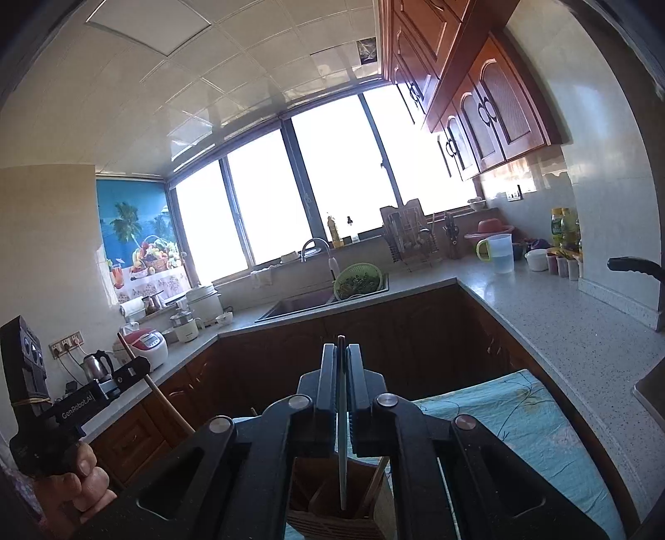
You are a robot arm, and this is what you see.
Question: Which sits closer to the camera, the point at column 277, row 120 or the point at column 509, row 187, in this frame?
Answer: The point at column 509, row 187.

Question: is the point at column 218, row 306 behind the point at column 243, row 87 depth-wise
Answer: Yes.

Question: What distance is the point at column 196, row 224 from the camera at?
Answer: Approx. 199 centimeters.

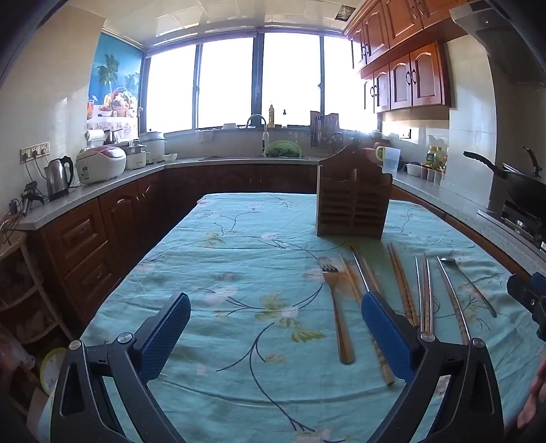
Question: Which sits closer to the camera, the point at column 175, row 279 or the point at column 171, row 401, in this frame?
Answer: The point at column 171, row 401.

Question: is the point at column 126, row 234 behind the point at column 332, row 128 depth-wise
Answer: No.

Question: What distance is the point at column 382, row 85 from the camera at?
Answer: Approx. 139 centimeters.

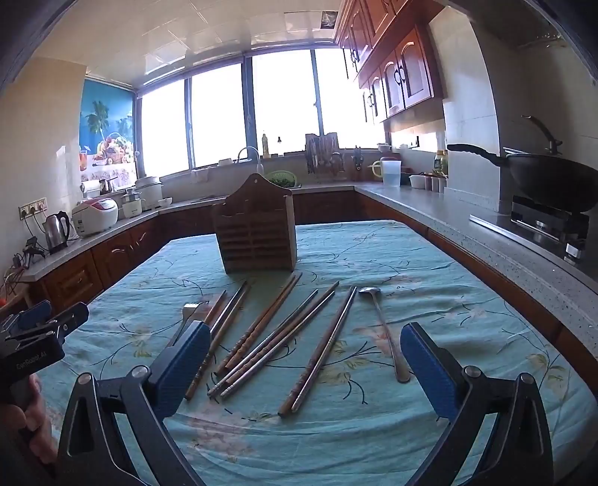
Question: Which sits closer to the camera, the point at column 373, row 133 or the point at column 188, row 287, in this frame?
Answer: The point at column 188, row 287.

Question: is the point at column 194, row 438 behind the point at column 234, row 144 depth-wise
Answer: No.

Question: What distance is the point at column 334, row 128 from the camera at?
Answer: Approx. 179 centimeters.

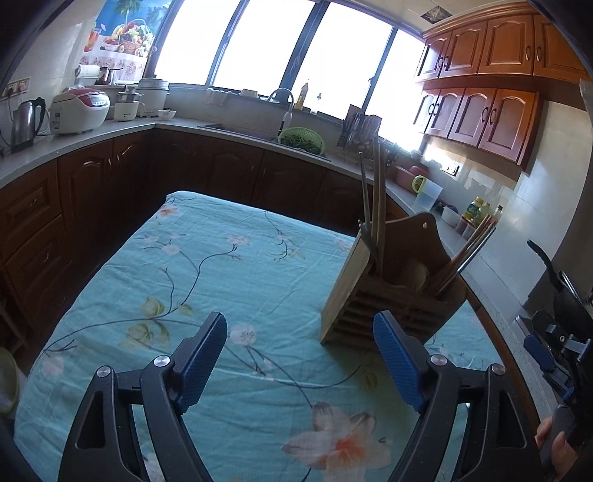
Question: Which sits closer to the camera, the point at column 133, row 176 or the point at column 178, row 327, in this frame?
Answer: The point at column 178, row 327.

Question: is the point at column 272, row 174 behind the point at column 228, row 345 depth-wise
Answer: Yes.

Question: What distance is the point at column 431, row 321 from the camera at?
Answer: Approx. 26 centimeters.

